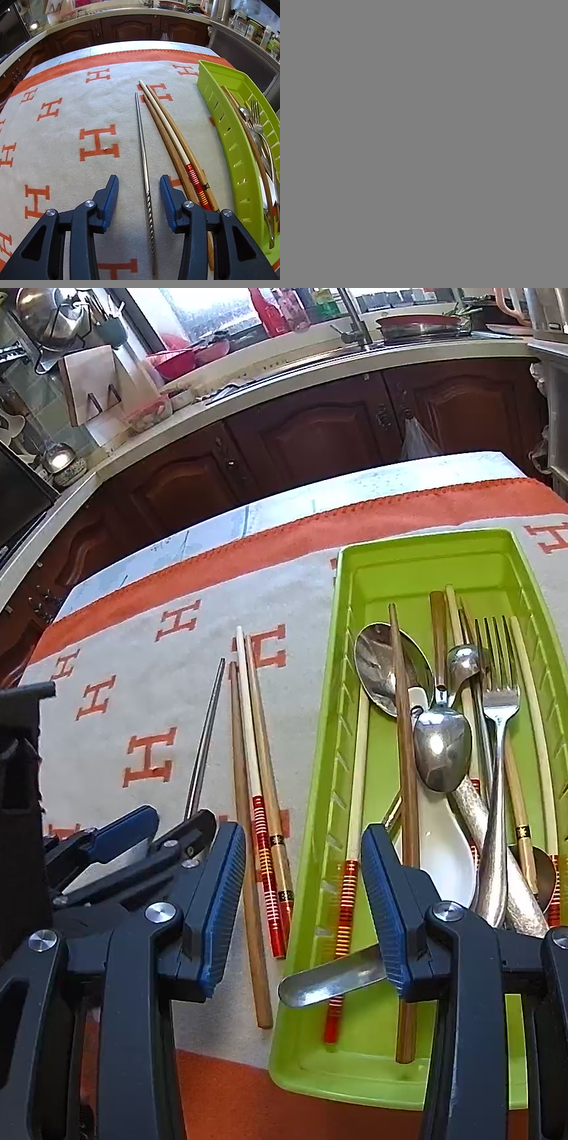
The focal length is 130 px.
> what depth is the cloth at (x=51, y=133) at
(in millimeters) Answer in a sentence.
That's 155 mm.
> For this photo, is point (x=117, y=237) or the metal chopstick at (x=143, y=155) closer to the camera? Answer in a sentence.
That's point (x=117, y=237).
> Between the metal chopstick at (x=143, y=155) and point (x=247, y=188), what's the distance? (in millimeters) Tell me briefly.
approx 116 mm
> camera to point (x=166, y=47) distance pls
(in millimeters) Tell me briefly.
About 313 mm from the camera.
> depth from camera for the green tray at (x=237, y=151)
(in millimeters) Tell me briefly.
114 mm or so.
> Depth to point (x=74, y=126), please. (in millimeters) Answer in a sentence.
That's 161 mm.
